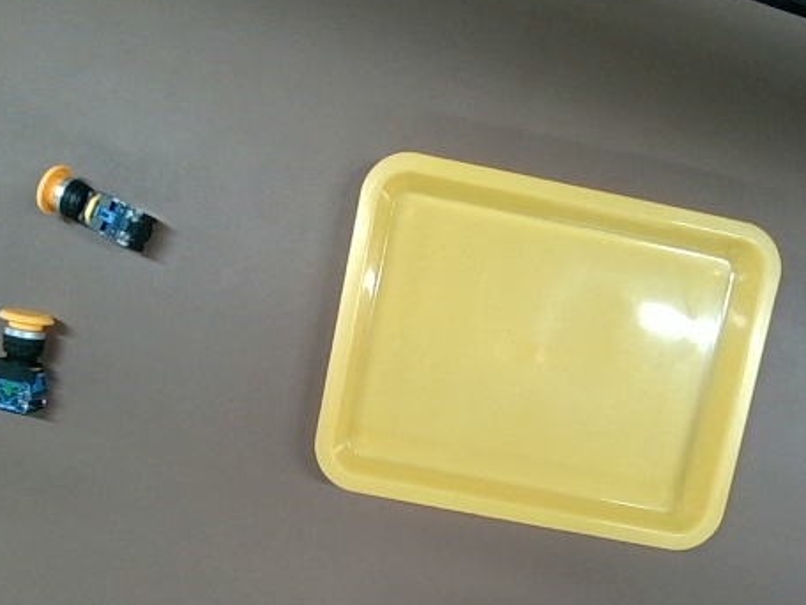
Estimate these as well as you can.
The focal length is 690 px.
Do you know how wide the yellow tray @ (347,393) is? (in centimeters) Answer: 33 centimeters
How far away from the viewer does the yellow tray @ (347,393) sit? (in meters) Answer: 0.54 meters
